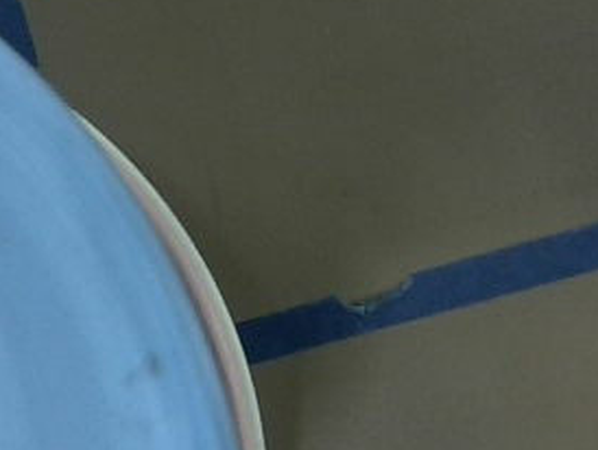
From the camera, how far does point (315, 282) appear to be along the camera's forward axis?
0.229 metres

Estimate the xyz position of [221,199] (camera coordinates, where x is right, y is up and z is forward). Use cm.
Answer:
(-1.7, 0.6, 22.7)

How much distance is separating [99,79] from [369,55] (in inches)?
2.38

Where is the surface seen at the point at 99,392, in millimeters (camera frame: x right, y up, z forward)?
(-31, -26, 159)

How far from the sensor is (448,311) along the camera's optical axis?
0.754 feet

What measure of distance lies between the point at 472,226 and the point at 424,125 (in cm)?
2.4

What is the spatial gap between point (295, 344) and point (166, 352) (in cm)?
8.1

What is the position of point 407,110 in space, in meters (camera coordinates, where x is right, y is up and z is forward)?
(0.023, 0.025, 0.226)

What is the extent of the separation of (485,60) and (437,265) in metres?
0.046

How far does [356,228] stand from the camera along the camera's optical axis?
0.228 m

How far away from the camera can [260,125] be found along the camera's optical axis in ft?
0.742

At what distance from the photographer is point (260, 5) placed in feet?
0.735

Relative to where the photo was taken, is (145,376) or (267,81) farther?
(267,81)

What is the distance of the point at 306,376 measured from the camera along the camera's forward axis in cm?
23.1

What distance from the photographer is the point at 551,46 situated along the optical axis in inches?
8.84

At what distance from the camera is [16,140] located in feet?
0.493

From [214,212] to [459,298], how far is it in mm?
56

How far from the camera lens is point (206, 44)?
225 millimetres

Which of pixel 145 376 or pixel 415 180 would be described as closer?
pixel 145 376

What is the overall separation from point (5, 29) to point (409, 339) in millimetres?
115
